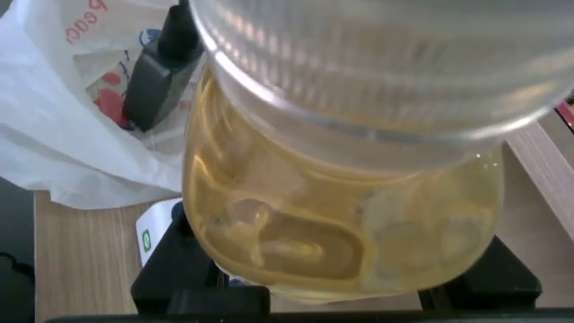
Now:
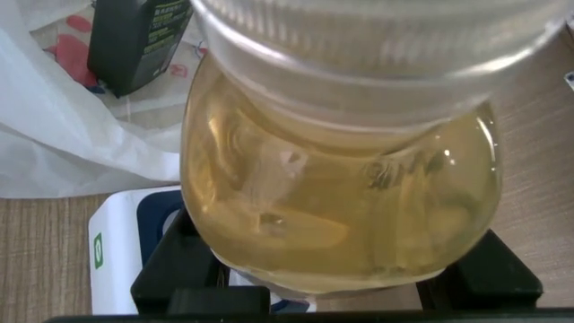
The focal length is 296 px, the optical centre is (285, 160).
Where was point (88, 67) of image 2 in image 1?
[122, 112]
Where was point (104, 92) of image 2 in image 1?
[134, 129]
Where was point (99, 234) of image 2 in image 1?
[146, 230]
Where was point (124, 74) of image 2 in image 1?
[149, 117]
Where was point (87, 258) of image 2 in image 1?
[137, 248]
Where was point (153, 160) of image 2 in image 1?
[175, 178]
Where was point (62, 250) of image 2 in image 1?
[121, 243]
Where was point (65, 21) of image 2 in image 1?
[102, 78]
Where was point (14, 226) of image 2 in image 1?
[90, 228]
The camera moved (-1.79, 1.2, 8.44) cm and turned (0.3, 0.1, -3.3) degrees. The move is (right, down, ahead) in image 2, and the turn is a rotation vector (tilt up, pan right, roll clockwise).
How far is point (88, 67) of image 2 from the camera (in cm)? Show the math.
In image 1: (122, 112)
Lens distortion: small
Corrected for the turn = (122, 112) rotated by (-0.3, -0.1, 3.3) degrees = (124, 104)
Disparity in y = 104 - 67 = 37 px
Pixels from centre = 104 - 160 = -56 px
Depth = (focal length * move down - pixels from centre * move ahead) / disparity = (296 * 1.2 - (-56) * 8.44) / 37 = (355.2 - (-472.64)) / 37 = 827.84 / 37 = 22.4 cm
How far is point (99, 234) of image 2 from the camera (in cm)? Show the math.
In image 1: (146, 230)
Lens distortion: small
Corrected for the turn = (146, 230) rotated by (-0.3, -0.1, 3.3) degrees = (141, 224)
Disparity in x = 141 - 99 = 42 px
Pixels from centre = 141 - 285 = -144 px
Depth = (focal length * move right - pixels from centre * move ahead) / disparity = (296 * (-1.79) - (-144) * 8.44) / 42 = (-529.84 - (-1215.36)) / 42 = 685.52 / 42 = 16.3 cm
